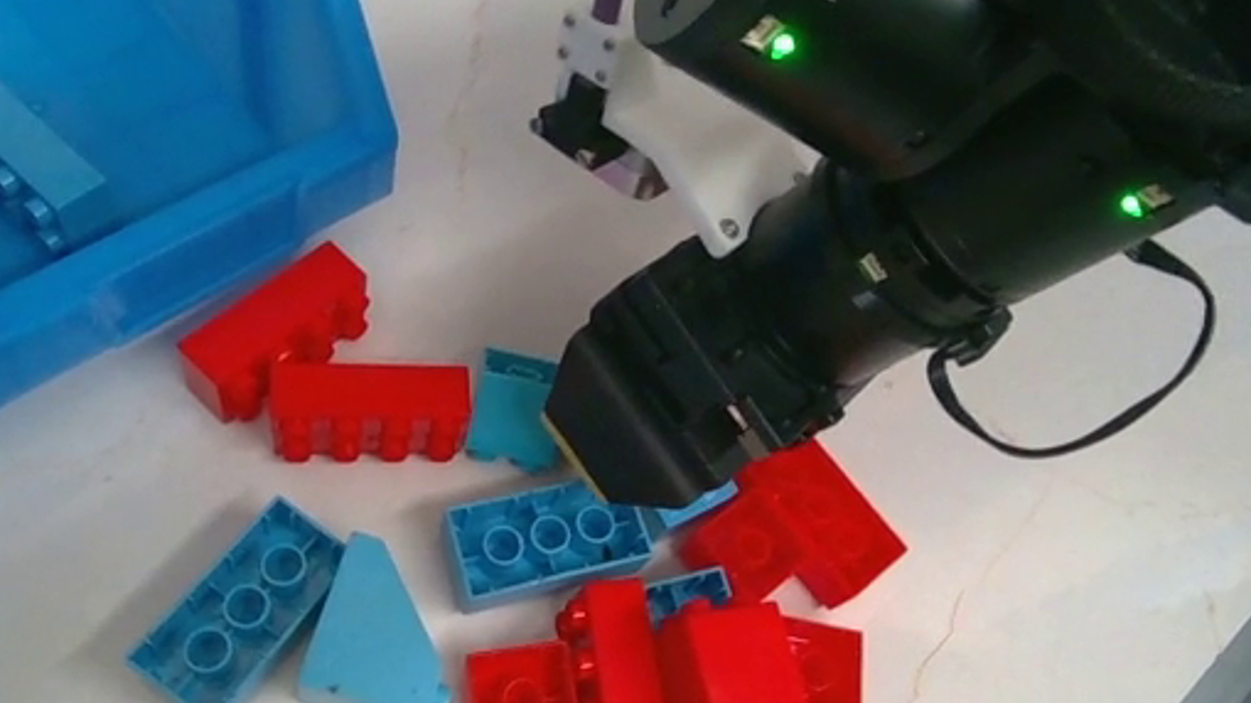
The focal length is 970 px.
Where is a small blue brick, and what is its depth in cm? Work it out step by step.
Position in the image: (541, 541)
Edges: (536, 491), (559, 589)
Size in pixels = √((559 - 536)² + (589 - 491)²) = 101 px
Real size ≈ 3.4 cm
Depth = focal length · real size / size in pixels = 970 · 3.4 / 101 = 32.7 cm
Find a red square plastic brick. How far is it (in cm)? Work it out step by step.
Position in the image: (728, 667)
Edges: (664, 690), (792, 657)
Size in pixels = √((792 - 664)² + (690 - 657)²) = 132 px
Real size ≈ 3.9 cm
Depth = focal length · real size / size in pixels = 970 · 3.9 / 132 = 28.7 cm
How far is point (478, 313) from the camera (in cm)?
37.2
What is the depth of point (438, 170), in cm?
39.6
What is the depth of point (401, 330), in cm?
36.0
